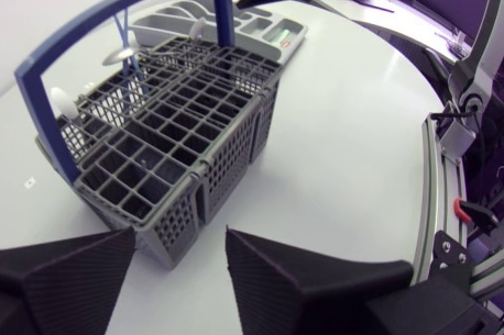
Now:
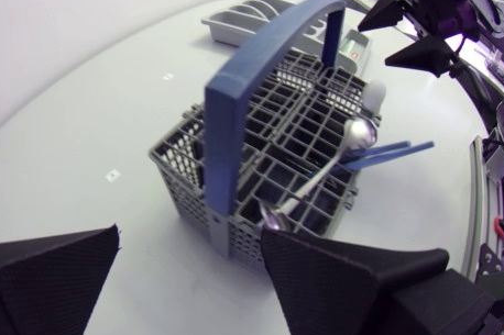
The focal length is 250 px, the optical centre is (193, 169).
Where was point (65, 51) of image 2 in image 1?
[5, 69]
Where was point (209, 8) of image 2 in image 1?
[139, 13]
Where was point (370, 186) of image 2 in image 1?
[285, 175]
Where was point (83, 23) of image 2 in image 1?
[20, 41]
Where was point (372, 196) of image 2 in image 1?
[287, 185]
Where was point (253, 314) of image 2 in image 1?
[147, 314]
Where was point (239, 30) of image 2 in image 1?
[163, 32]
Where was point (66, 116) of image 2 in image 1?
[1, 132]
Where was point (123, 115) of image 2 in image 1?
hidden
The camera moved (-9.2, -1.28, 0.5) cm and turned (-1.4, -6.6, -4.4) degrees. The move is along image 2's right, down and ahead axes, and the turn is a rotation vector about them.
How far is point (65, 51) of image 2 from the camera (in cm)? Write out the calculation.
Same point in image 1: (5, 69)
Lens distortion: too large to triangulate
Depth ≈ 51.8 cm
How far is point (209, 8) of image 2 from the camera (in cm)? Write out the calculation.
Same point in image 1: (139, 13)
Lens distortion: too large to triangulate
Depth ≈ 68.5 cm
